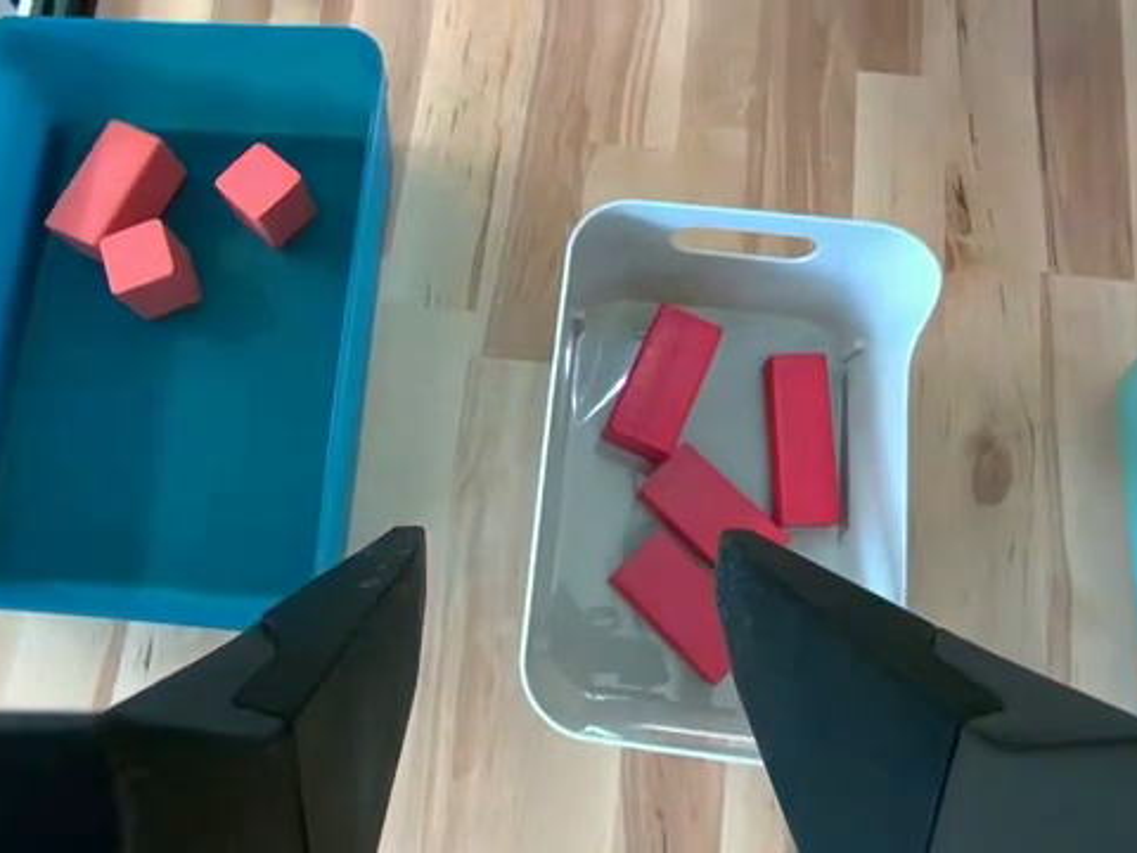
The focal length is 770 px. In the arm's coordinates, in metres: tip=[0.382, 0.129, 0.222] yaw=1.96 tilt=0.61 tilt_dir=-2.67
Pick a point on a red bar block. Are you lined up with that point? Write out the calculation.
Red bar block: at (690, 496)
Where the gripper would land, going straight down: (572, 613)
Offset right in the image ≈ 0.052 m
Offset up in the image ≈ 0.048 m
Image right, in the arm's axes = (cos(yaw), sin(yaw)) = (cos(1.96), sin(1.96)) = (-0.379, 0.925)
Image up, in the arm's axes = (-sin(yaw), cos(yaw)) = (-0.925, -0.379)
Move = offset right × image right + offset up × image up = 0.052 × (-0.379, 0.925) + 0.048 × (-0.925, -0.379) = (-0.064, 0.030) m
Goal = tip + move = (0.382, 0.129) + (-0.064, 0.030) = (0.318, 0.159) m
Length of the move = √((-0.064)² + 0.030²) = 0.071 m
Lined up (within 0.02 m)? 0.071 ≥ 0.02, so no
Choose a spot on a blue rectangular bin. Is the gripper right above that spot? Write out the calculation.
Blue rectangular bin: at (107, 463)
Where the gripper would land, going straight down: (572, 613)
Offset right in the image ≈ -0.213 m
Offset up in the image ≈ 0.069 m
Image right, in the arm's axes = (cos(yaw), sin(yaw)) = (cos(1.96), sin(1.96)) = (-0.379, 0.925)
Image up, in the arm's axes = (-sin(yaw), cos(yaw)) = (-0.925, -0.379)
Move = offset right × image right + offset up × image up = -0.213 × (-0.379, 0.925) + 0.069 × (-0.925, -0.379) = (0.017, -0.223) m
Goal = tip + move = (0.382, 0.129) + (0.017, -0.223) = (0.399, -0.094) m
Length of the move = √(0.017² + (-0.223)²) = 0.224 m
Lined up (within 0.02 m)? 0.224 ≥ 0.02, so no
